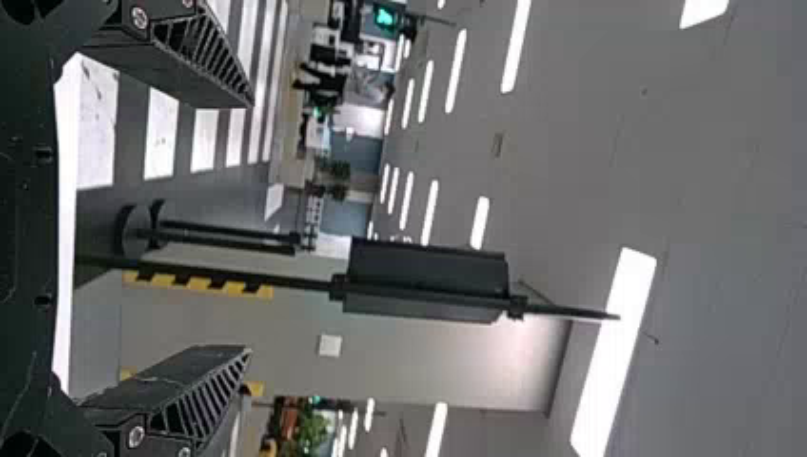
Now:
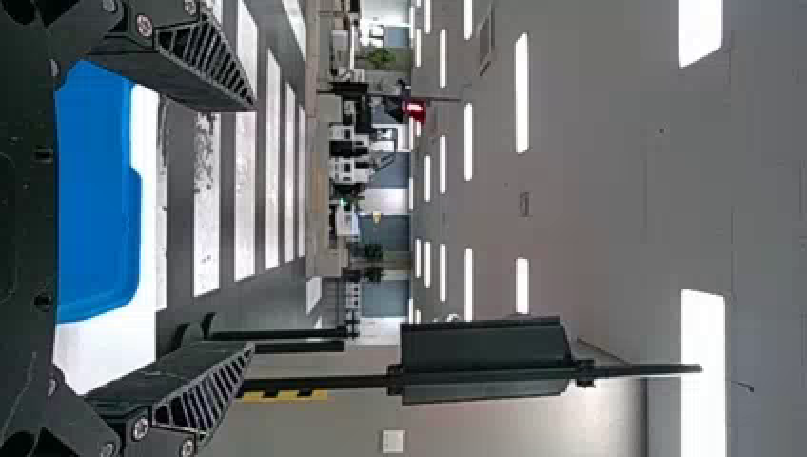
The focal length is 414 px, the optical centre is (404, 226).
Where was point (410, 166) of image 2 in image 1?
[392, 88]
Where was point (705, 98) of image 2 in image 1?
[693, 64]
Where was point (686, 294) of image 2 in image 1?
[624, 251]
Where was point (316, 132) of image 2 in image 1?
[298, 30]
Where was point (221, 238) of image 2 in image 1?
[179, 124]
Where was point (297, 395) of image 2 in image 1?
[244, 290]
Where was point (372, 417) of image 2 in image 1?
[312, 321]
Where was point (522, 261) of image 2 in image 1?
[483, 200]
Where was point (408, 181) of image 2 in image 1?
[387, 104]
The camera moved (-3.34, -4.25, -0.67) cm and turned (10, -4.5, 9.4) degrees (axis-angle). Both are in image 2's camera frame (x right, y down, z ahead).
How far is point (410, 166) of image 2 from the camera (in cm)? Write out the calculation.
Match in image 1: (392, 88)
Lens distortion: small
Corrected for the turn = (392, 88) rotated by (-10, 4.5, -9.4) degrees = (409, 165)
Disparity in x = 409 − 410 = -1 px, too small to triangulate
Depth ≈ 1023.0 cm
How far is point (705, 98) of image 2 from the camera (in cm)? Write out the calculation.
Match in image 1: (693, 64)
Lens distortion: small
Corrected for the turn = (693, 64) rotated by (-10, 4.5, -9.4) degrees = (699, 90)
Disparity in y = 90 − 98 = -8 px, too small to triangulate
Depth ≈ 205.1 cm
